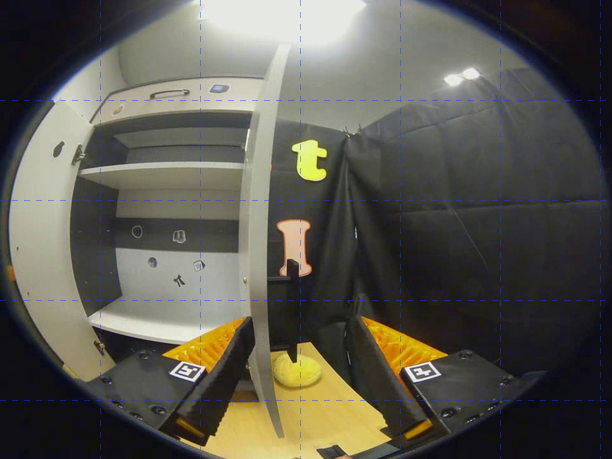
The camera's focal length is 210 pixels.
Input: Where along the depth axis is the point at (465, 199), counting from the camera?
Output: 49.9 cm
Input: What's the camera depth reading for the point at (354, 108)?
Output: 112.7 cm
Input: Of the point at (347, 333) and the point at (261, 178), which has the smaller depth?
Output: the point at (261, 178)
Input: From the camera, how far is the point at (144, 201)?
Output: 54.2 cm
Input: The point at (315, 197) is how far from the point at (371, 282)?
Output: 56.6 cm
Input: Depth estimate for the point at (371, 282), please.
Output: 95.6 cm
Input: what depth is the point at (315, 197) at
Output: 104.3 cm
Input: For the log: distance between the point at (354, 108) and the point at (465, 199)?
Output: 104.8 cm
